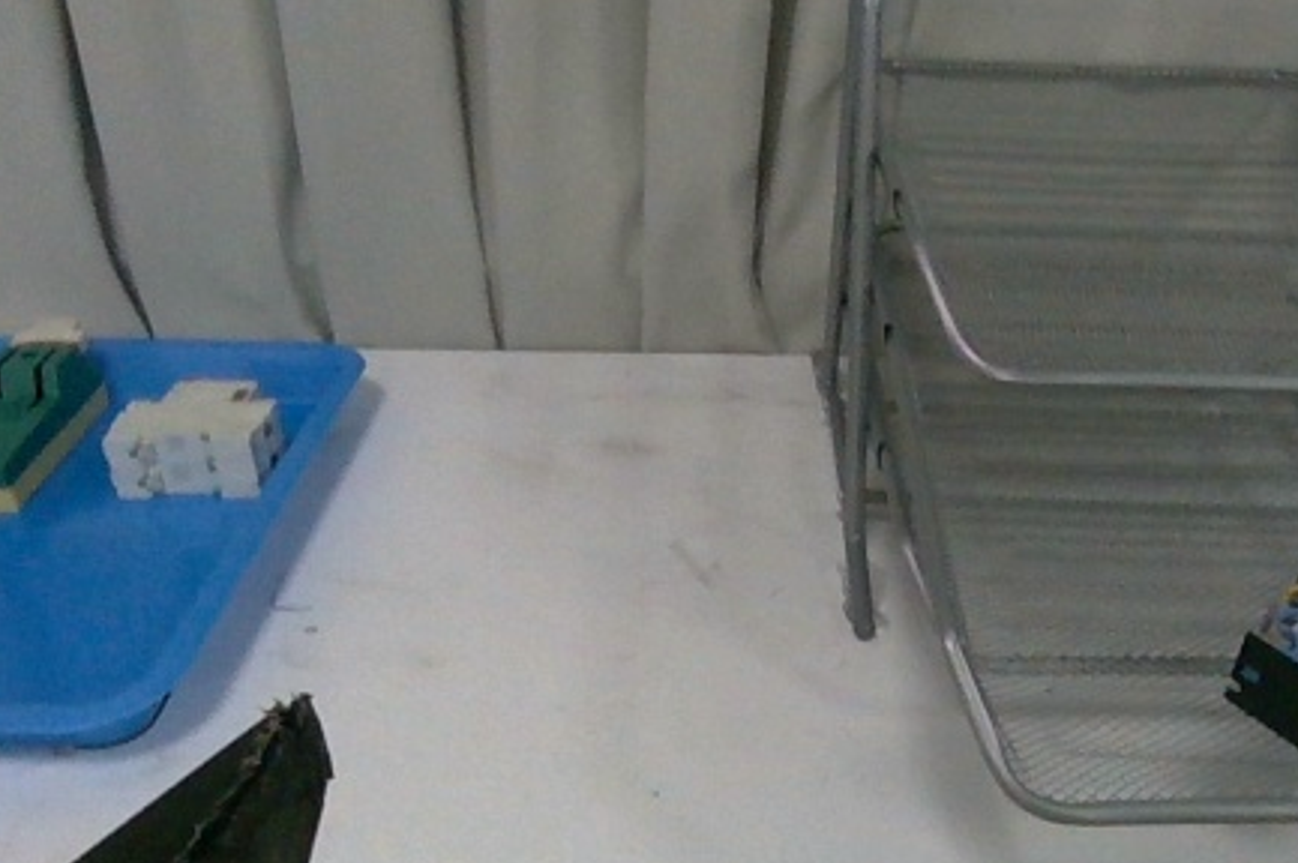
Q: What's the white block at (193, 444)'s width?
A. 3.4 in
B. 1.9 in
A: A. 3.4 in
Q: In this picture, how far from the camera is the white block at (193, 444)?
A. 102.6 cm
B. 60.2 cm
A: B. 60.2 cm
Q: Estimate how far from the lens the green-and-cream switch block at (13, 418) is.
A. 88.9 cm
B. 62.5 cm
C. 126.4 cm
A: B. 62.5 cm
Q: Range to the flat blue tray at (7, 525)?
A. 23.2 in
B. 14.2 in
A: A. 23.2 in
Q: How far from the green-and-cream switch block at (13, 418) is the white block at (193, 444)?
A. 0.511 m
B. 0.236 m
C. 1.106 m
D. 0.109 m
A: D. 0.109 m
